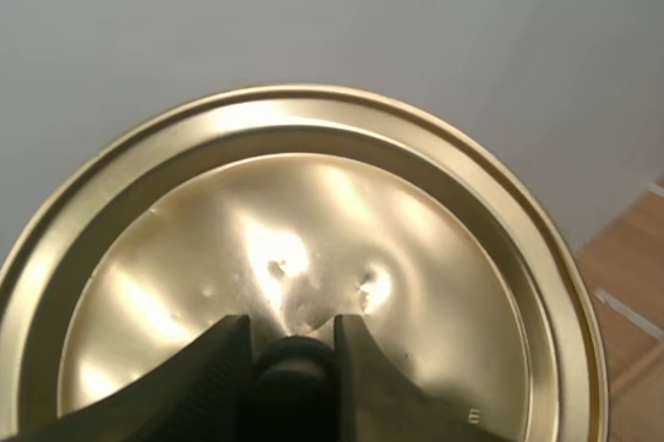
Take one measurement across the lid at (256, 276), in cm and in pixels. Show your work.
Physical size ~ 16.1 cm
Edges: (11, 253), (590, 309)
Size in pixels = sqrt((590 - 11)**2 + (309 - 253)**2) = 582 px
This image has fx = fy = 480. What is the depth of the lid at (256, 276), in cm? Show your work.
Distance from the camera = focal length * physical size / size in pixels = 480 * 16.1 / 582 = 13.3 cm
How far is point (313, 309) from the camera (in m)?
0.139
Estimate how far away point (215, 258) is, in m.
0.142
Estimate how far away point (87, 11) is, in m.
0.230
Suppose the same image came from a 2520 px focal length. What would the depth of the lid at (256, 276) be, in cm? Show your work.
Distance from the camera = focal length * physical size / size in pixels = 2520 * 16.1 / 582 = 69.7 cm
